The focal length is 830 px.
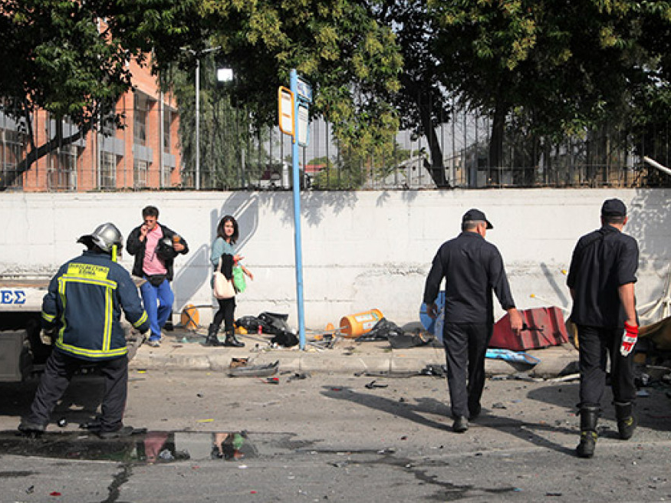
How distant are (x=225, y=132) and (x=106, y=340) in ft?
21.8

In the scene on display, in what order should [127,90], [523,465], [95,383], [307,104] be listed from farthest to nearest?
[127,90]
[307,104]
[95,383]
[523,465]

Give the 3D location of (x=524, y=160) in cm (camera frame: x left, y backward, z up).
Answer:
(-280, -1238, 135)

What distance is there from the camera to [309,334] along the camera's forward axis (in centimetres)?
1177

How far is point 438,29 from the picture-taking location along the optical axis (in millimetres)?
12420

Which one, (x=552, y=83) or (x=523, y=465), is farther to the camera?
(x=552, y=83)

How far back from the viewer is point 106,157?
1266cm

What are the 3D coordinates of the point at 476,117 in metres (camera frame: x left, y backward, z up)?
(-2.09, -12.32, 1.98)

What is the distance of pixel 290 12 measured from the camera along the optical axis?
11.6 metres

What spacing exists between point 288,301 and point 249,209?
1.48 m

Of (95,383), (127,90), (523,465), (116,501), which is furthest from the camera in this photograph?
(127,90)

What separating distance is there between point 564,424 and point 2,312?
4865 mm

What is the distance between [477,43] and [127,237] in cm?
568

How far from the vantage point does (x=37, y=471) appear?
553 cm

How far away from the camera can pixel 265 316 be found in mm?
11580

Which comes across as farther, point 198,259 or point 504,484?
point 198,259

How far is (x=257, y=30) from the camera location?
1126 cm

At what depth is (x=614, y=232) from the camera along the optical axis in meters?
6.33

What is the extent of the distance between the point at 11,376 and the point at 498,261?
416 cm

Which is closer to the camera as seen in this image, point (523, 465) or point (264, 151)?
point (523, 465)

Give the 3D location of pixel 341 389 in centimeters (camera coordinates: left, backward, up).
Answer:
(-6, -861, -143)

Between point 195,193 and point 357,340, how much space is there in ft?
10.8

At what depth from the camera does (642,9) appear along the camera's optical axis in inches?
438
